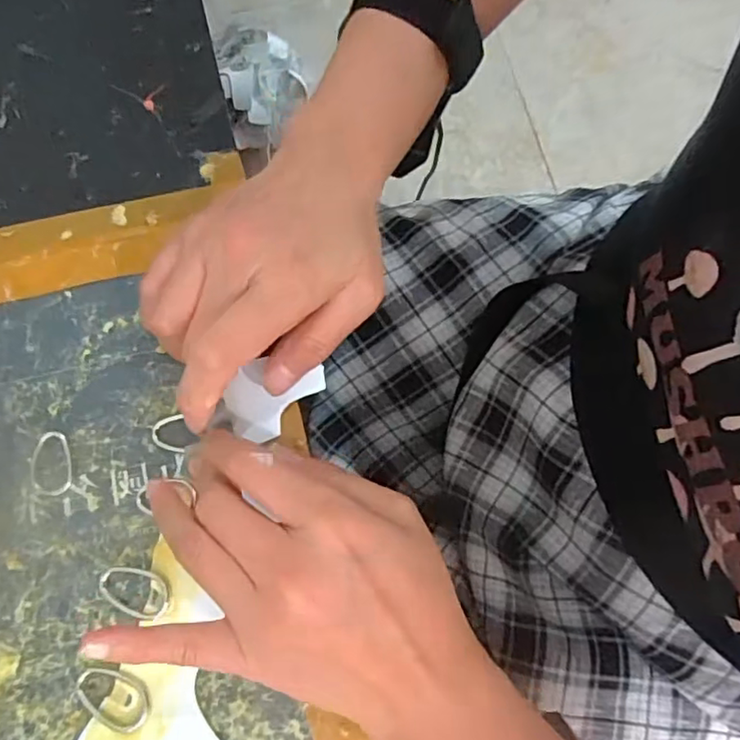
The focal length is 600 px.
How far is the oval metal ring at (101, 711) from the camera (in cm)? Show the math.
Endpoints: (78, 699), (149, 699)
Real span ≈ 3.0 cm
Apparent span = 149 - 78 = 71 px
Depth = focal length × real span / apparent span = 600 × 3.0 / 71 = 25.4 cm
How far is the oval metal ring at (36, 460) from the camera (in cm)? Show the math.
Endpoints: (53, 431), (53, 498)
Real span ≈ 3.1 cm
Apparent span = 498 - 431 = 67 px
Depth = focal length × real span / apparent span = 600 × 3.1 / 67 = 27.8 cm
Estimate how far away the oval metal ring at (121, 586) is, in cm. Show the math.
Endpoints: (98, 590), (169, 590)
Real span ≈ 3.1 cm
Apparent span = 169 - 98 = 71 px
Depth = focal length × real span / apparent span = 600 × 3.1 / 71 = 26.2 cm
